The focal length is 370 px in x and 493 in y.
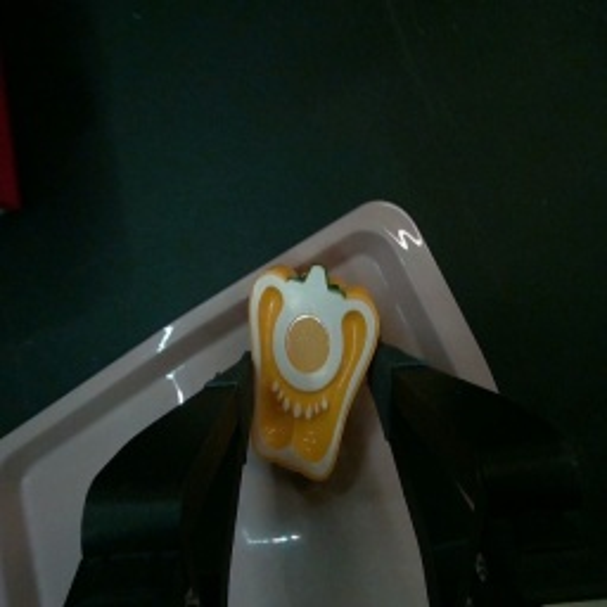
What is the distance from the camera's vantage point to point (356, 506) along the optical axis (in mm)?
150

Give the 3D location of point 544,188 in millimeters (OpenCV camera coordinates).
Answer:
(100, -37, 154)

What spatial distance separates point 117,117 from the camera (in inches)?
6.55

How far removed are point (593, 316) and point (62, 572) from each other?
235 mm

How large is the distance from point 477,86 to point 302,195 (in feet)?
0.27

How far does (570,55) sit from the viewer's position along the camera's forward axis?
157 millimetres

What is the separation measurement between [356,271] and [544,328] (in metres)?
0.08

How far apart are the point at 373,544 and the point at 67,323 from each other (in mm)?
148

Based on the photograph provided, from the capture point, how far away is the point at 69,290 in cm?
16.3

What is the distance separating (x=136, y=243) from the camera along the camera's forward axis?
16.3 centimetres

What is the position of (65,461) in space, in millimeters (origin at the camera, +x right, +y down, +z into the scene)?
(-103, 50, 158)

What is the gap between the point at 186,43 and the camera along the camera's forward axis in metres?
0.17

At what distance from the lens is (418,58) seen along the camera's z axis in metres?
0.16

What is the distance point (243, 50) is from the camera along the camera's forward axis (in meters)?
0.17

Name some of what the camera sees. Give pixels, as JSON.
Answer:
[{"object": "pale pink plate", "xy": [119, 439]}]
